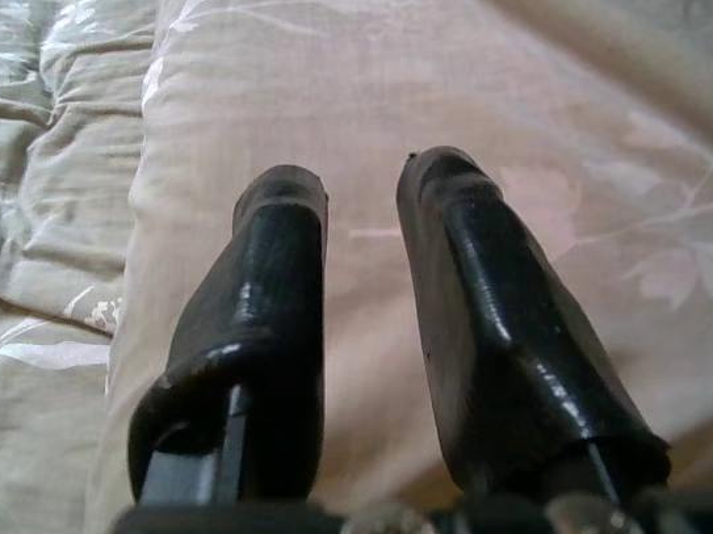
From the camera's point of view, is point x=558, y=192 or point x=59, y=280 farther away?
Point x=59, y=280.
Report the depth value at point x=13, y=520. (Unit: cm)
Approx. 28.0 cm.
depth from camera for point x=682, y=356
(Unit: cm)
Approx. 19.0 cm.
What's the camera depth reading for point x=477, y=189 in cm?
Approx. 7.5 cm.
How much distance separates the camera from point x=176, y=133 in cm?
Approx. 25.6 cm.
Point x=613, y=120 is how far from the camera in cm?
Approx. 24.4 cm.
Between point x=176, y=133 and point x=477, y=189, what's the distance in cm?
Approx. 21.5 cm.
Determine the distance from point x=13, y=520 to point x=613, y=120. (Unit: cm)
Approx. 36.6 cm.
